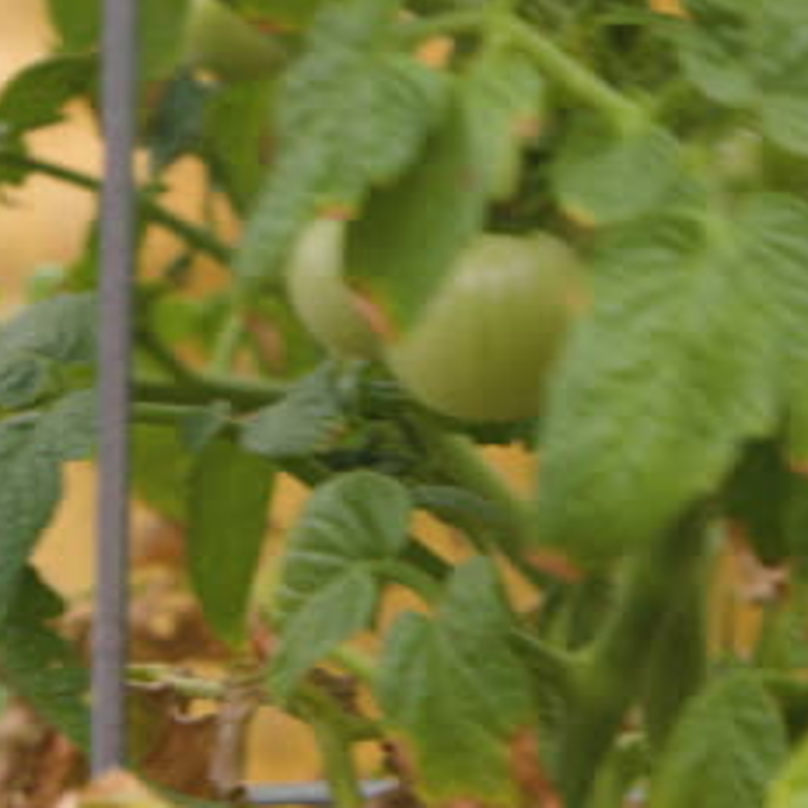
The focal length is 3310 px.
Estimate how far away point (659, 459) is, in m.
0.704
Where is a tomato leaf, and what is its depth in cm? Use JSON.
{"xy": [701, 369], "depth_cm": 71.5}
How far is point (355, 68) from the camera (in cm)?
74.0
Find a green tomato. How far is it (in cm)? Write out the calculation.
Position in the image: (491, 330)
Edge pixels: (428, 404), (564, 246)
Span in pixels = sqrt((564 - 428)^2 + (404 - 246)^2) = 208 px
Actual span ≈ 5.0 cm
Distance = focal length * actual span / span in pixels = 3310 * 5.0 / 208 = 79.6 cm
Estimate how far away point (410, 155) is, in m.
0.729
